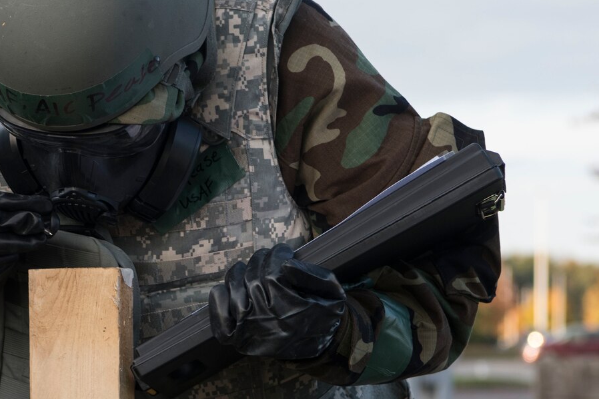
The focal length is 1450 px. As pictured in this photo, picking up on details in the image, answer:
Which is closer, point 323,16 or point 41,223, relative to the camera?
point 41,223

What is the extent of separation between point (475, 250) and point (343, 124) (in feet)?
0.89

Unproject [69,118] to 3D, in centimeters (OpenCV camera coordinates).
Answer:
(-31, -11, 192)

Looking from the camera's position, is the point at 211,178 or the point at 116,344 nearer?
the point at 116,344

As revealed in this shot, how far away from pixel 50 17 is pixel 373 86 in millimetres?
536

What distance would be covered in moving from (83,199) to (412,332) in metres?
0.51

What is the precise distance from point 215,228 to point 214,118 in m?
0.17

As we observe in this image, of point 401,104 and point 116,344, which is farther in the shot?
point 401,104

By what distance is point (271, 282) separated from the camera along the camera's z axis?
182 centimetres

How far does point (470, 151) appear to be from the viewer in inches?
75.9

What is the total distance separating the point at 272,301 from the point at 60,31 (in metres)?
0.45

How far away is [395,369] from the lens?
80.7 inches

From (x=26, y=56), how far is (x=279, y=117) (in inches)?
18.4

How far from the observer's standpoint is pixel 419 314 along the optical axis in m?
2.13

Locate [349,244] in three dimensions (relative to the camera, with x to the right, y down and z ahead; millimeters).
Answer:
(65, 59, 1913)

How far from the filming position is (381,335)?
2016 millimetres

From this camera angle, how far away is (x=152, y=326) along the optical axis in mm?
2170

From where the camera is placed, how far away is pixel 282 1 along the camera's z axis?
7.26 ft

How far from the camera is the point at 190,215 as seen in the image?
219 cm

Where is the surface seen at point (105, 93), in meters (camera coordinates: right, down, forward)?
(-0.26, -0.14, 1.91)

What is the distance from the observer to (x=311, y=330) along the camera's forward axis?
6.05 ft
